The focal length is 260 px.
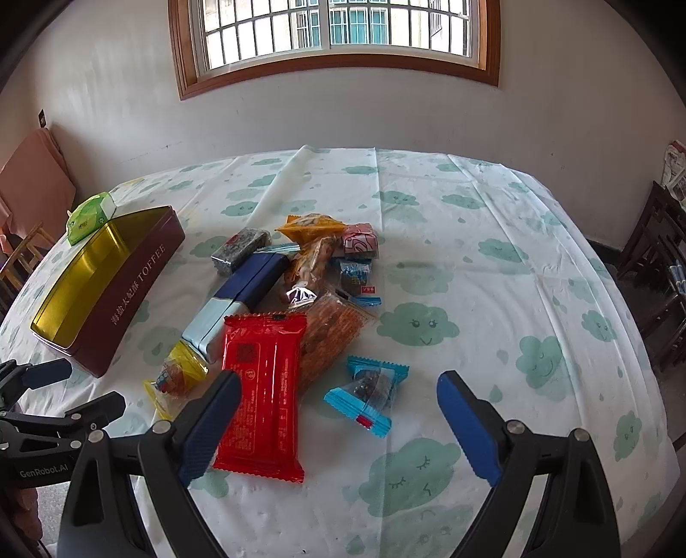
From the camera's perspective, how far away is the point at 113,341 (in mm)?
198

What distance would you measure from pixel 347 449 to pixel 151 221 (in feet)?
1.274

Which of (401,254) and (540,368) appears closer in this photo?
(540,368)

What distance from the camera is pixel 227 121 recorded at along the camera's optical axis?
1017 mm

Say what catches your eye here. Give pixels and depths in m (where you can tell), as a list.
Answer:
- window [335, 25]
- red packet [261, 386]: 0.154 m
- yellow-ended candy [176, 378]: 0.161 m
- blue-ended candy [368, 393]: 0.150 m
- cloud-print tablecloth [492, 266]: 0.254 m

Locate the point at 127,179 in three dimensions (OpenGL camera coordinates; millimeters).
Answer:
(-1467, 817, -1259)

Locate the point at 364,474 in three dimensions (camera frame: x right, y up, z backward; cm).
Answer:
(1.7, -11.0, -13.7)

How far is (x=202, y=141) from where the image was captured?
1095mm

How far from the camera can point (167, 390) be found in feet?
0.512

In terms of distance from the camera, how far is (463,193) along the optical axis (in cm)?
37.2

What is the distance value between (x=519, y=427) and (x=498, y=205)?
0.399 meters

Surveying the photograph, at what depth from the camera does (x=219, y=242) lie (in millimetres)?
305

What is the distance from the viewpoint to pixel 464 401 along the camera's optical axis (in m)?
0.083

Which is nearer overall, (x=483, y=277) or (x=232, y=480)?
(x=232, y=480)

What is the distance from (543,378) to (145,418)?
333 mm

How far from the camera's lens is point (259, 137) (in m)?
1.080

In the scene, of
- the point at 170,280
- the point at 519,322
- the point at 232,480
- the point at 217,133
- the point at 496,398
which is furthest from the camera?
the point at 217,133

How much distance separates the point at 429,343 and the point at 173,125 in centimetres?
161.4
